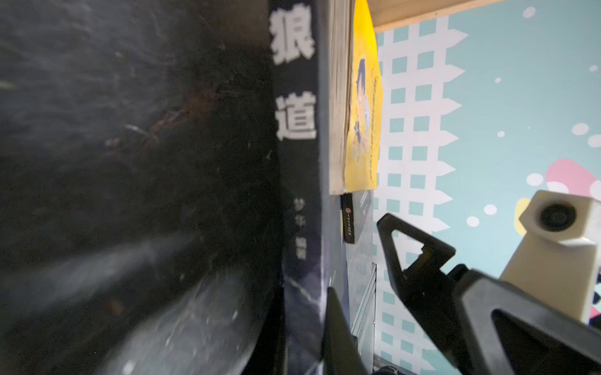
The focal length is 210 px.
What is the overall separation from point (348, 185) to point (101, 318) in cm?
15.3

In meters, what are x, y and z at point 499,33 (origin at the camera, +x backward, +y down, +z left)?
(-0.378, -0.250, -0.352)

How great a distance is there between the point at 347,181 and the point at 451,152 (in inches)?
15.24

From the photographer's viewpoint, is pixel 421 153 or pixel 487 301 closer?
pixel 487 301

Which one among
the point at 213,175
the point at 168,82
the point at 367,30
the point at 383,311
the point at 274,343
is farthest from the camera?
the point at 383,311

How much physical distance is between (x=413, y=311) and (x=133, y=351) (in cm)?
19.9

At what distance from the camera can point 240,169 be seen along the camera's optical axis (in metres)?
0.12

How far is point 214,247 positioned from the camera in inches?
4.28

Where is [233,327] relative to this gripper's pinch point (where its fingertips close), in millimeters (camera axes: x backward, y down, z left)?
(-30, 30, 41)

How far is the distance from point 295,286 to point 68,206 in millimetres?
72

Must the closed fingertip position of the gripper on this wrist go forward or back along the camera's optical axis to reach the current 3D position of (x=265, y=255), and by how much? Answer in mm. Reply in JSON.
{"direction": "forward", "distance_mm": 53}

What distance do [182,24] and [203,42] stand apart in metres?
0.01

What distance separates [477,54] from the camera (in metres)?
0.40

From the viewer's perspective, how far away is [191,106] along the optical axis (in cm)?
9.4

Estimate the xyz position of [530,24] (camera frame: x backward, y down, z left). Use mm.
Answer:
(-358, -252, -387)

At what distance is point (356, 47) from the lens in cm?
16.3

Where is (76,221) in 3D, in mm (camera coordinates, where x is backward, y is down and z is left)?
(-64, 12, 70)

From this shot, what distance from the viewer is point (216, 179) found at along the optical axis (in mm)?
108

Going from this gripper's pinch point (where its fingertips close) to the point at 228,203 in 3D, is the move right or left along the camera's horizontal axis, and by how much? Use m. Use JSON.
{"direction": "left", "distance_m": 0.041}

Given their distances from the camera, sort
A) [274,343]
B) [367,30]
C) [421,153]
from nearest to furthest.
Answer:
[274,343] < [367,30] < [421,153]

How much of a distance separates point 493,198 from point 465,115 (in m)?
0.16

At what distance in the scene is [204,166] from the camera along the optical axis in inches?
3.98

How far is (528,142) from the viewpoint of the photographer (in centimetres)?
38.2

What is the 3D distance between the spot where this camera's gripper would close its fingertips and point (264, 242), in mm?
58

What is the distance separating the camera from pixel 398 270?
0.19 m

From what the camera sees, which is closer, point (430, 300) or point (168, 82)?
point (168, 82)

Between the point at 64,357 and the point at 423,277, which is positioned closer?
the point at 64,357
